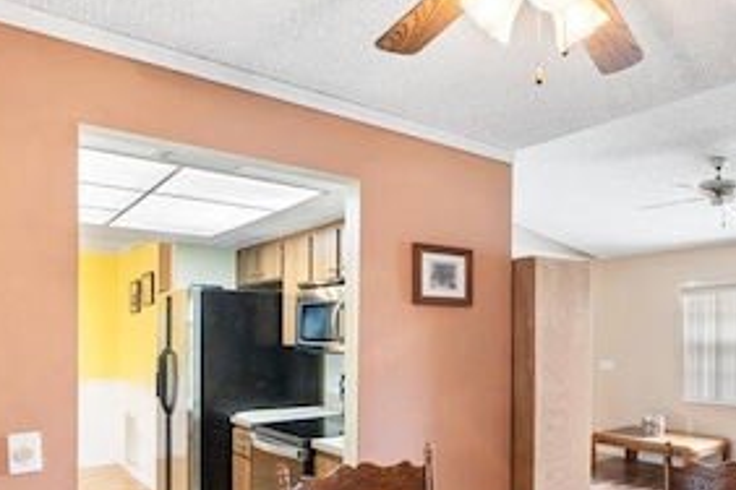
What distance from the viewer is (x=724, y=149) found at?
10.6 ft

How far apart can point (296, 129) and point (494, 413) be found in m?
1.57

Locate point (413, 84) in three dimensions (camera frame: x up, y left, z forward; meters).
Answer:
(0.60, -0.22, 2.44)

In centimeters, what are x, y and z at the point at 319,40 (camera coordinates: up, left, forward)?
(65, 10, 219)

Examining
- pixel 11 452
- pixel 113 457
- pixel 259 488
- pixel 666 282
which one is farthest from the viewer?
pixel 113 457

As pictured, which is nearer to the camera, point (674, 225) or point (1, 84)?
point (1, 84)

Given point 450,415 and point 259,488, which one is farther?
point 259,488

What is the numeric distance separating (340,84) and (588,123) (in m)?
1.07

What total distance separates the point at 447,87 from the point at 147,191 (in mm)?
2039

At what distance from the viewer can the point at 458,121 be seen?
2.77 m

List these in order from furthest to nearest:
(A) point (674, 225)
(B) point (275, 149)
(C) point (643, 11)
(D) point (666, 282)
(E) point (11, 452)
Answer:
1. (D) point (666, 282)
2. (A) point (674, 225)
3. (B) point (275, 149)
4. (E) point (11, 452)
5. (C) point (643, 11)

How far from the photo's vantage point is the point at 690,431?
17.8 ft

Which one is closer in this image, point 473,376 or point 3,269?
point 3,269

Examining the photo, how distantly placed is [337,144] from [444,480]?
1.56m

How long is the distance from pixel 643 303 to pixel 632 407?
121 cm

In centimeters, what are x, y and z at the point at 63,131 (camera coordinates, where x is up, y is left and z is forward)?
(31, 84, 225)

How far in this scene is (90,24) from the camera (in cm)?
229

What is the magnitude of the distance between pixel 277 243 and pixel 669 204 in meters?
3.07

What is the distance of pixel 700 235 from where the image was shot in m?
5.17

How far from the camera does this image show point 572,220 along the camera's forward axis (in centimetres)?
544

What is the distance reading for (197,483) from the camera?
13.5ft

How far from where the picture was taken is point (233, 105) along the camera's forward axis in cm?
252

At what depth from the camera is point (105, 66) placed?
2339mm
